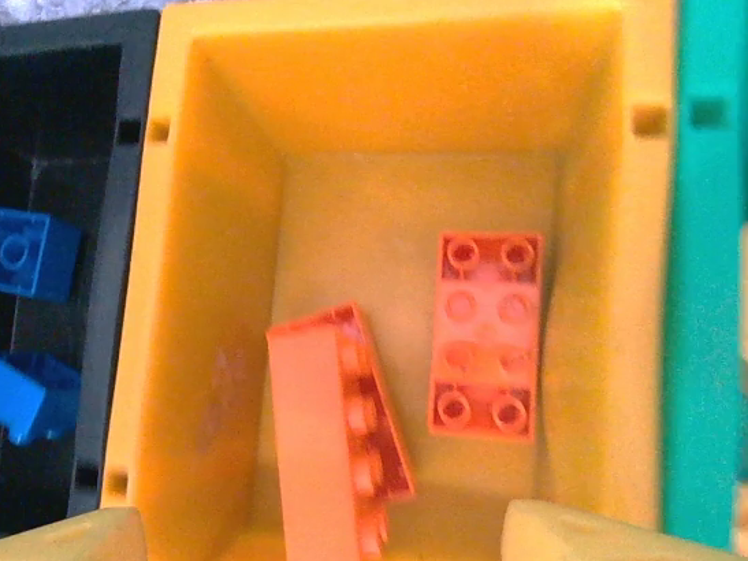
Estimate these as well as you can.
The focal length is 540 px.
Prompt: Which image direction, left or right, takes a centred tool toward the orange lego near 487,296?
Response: Right

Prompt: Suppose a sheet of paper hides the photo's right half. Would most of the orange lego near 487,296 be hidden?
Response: Yes

